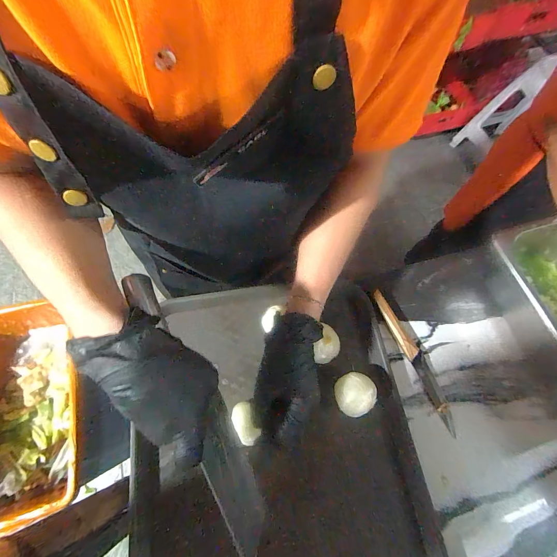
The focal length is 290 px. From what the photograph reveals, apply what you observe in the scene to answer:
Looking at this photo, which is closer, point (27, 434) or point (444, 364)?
point (444, 364)

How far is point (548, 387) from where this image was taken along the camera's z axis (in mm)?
418

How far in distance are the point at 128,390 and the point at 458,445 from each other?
1.361ft

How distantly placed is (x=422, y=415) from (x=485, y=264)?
0.28 meters

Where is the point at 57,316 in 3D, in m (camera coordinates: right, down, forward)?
(-0.585, 0.101, 0.774)

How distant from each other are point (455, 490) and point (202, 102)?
50.4 cm

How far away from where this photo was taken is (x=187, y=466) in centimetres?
36.8

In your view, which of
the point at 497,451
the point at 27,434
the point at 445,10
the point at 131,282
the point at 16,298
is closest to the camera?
the point at 445,10

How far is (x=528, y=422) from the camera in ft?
1.34

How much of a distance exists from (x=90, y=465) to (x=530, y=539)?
0.84m

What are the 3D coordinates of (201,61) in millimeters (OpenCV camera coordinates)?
(-43, -121, 164)

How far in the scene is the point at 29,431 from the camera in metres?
0.74

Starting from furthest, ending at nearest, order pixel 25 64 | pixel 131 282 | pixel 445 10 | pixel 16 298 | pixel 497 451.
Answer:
pixel 16 298 → pixel 497 451 → pixel 131 282 → pixel 445 10 → pixel 25 64

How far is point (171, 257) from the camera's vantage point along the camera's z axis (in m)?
0.34

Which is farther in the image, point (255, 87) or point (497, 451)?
point (497, 451)

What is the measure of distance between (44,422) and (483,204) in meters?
1.21

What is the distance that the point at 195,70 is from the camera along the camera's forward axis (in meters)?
0.17

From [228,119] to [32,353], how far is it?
895 millimetres

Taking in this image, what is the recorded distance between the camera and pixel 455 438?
1.283 feet

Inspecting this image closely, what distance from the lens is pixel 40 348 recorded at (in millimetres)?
782

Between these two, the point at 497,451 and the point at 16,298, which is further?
the point at 16,298

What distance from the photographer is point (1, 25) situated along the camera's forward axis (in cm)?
13.8

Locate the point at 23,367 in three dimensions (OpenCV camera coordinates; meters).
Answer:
(-0.664, 0.232, 0.760)
